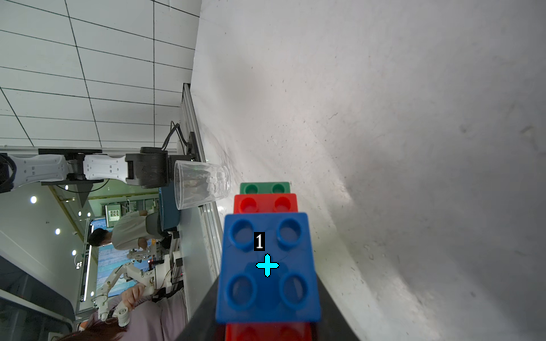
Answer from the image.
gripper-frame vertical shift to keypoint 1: Up: 31 mm.
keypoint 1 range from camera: 66 mm.
